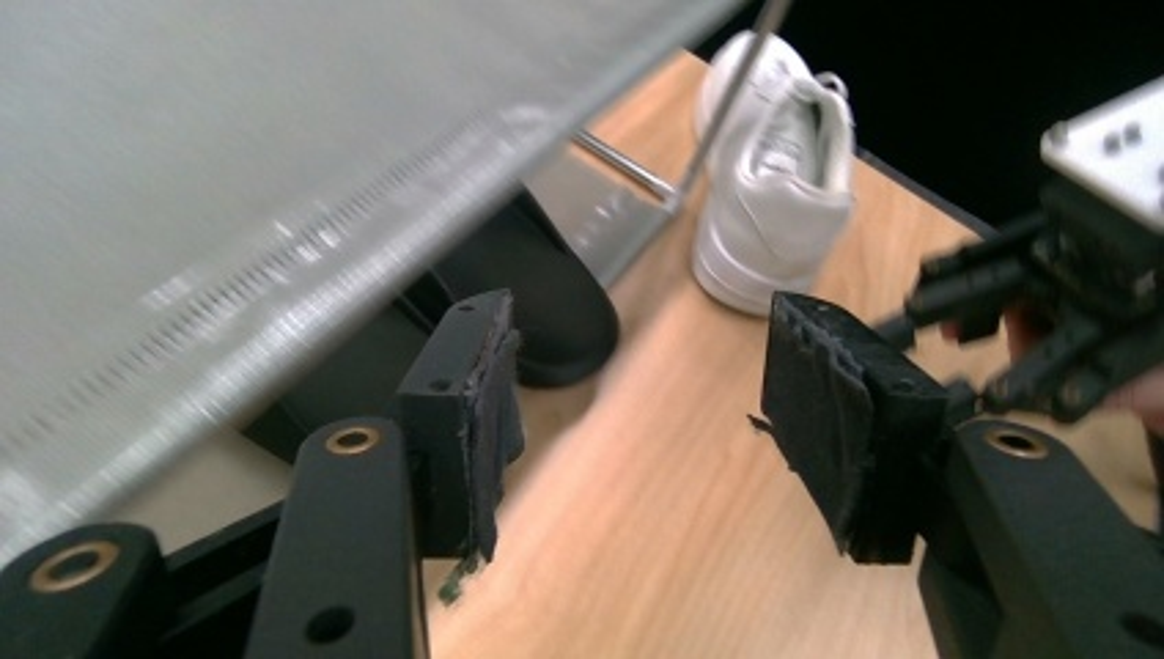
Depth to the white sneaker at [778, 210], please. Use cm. 34.4 cm
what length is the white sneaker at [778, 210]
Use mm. 166 mm
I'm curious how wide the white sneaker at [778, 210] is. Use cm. 8.4 cm
